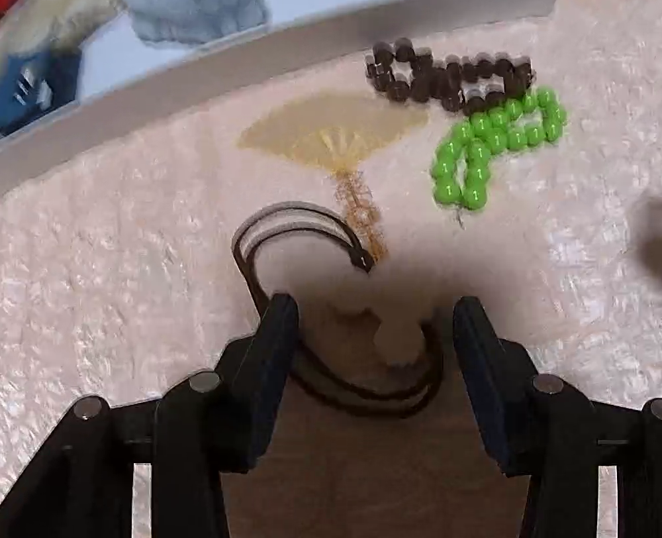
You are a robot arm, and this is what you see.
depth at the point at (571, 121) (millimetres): 146
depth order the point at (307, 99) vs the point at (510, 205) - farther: point at (307, 99)
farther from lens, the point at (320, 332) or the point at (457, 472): point at (320, 332)
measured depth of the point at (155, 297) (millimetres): 140
